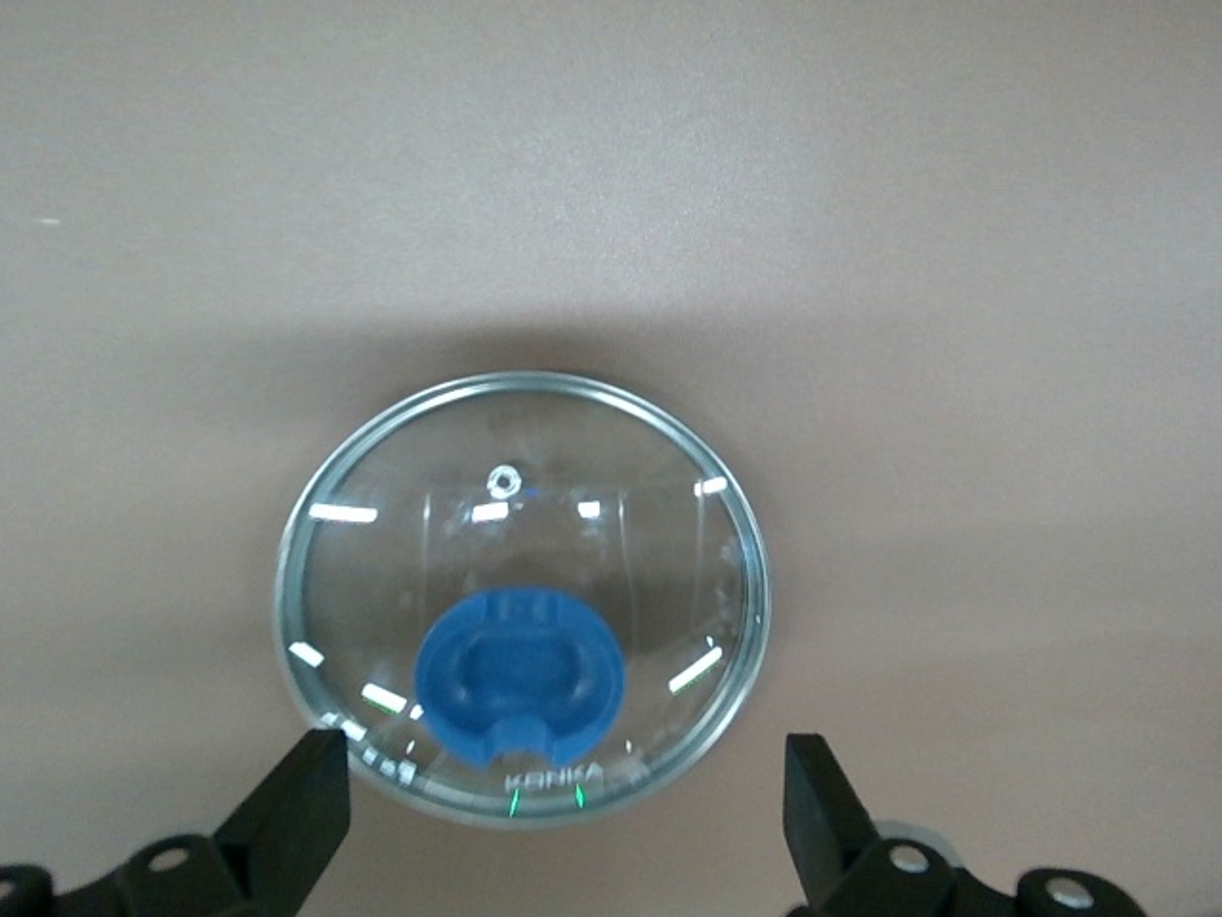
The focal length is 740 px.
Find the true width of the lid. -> 6.8 in
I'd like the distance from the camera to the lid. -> 10.3 in
